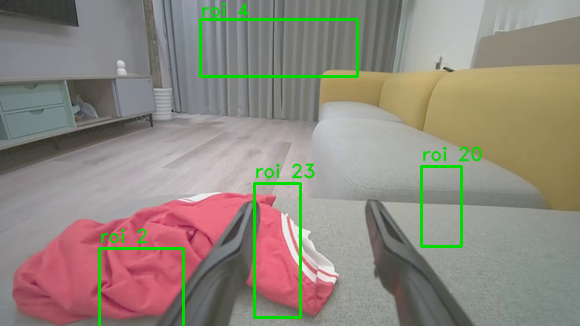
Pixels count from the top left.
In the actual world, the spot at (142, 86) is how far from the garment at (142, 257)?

~280.0 cm

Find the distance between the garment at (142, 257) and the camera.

~26.0 cm

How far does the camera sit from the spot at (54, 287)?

~22.0 cm

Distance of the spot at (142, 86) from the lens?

~264.4 cm

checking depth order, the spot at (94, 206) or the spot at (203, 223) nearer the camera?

the spot at (203, 223)

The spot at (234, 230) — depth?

~9.0 cm

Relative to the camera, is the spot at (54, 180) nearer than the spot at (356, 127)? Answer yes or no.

no

